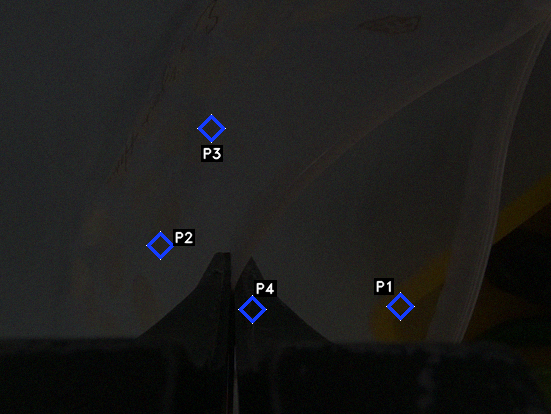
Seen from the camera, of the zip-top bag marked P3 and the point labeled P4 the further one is the zip-top bag marked P3.
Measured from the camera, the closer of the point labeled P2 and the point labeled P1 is the point labeled P1.
